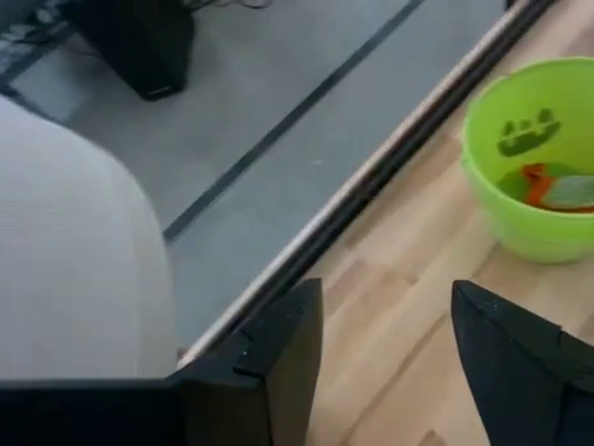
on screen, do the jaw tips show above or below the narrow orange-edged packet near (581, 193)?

Below.

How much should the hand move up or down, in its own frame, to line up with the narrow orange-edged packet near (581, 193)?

Down 35 millimetres.

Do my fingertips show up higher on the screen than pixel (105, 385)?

Yes.

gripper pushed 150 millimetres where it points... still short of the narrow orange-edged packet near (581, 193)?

Yes.

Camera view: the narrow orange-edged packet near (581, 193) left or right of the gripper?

Right.

